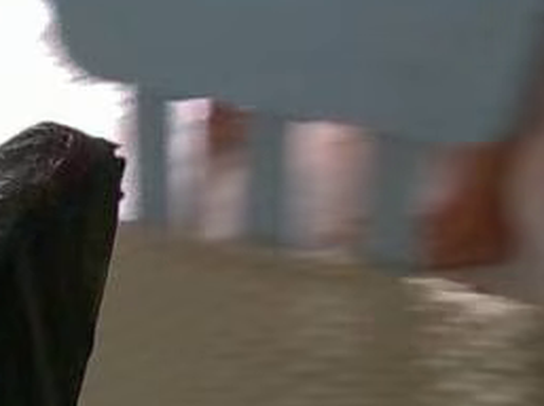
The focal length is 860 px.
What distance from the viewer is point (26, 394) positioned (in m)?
0.078

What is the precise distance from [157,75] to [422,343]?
264mm

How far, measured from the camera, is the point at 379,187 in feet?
2.015

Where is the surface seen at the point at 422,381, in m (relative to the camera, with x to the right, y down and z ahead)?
(0.099, 0.116, 0.578)

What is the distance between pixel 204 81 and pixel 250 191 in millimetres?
92

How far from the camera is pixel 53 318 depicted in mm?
83

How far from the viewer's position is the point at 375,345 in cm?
59.8

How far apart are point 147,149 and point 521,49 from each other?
290 millimetres

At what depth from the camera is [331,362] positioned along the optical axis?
0.592m

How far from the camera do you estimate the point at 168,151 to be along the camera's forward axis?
0.661m

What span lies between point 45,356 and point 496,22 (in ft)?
1.589

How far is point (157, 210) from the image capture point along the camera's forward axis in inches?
27.15

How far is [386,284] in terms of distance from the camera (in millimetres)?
629

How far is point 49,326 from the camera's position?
8.2 cm

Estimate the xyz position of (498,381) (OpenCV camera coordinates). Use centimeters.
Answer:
(15.1, 11.8, 58.2)

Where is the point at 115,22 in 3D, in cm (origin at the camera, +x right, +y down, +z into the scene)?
(-11.0, -12.8, 60.6)
